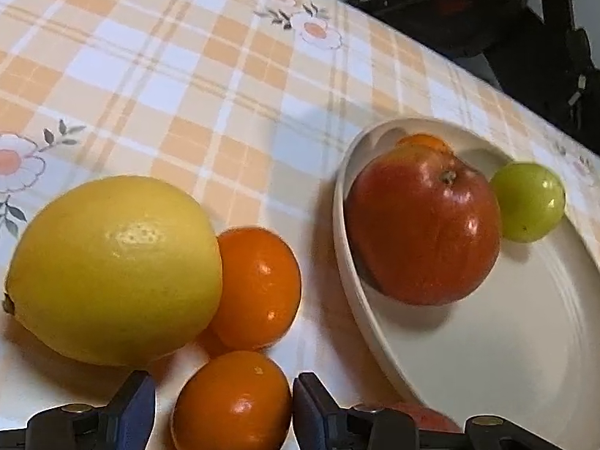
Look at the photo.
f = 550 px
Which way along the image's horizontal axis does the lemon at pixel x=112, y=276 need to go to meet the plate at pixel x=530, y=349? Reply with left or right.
right
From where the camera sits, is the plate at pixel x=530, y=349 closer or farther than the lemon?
farther
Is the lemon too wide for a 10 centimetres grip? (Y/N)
N
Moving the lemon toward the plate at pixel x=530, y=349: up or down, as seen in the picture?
down
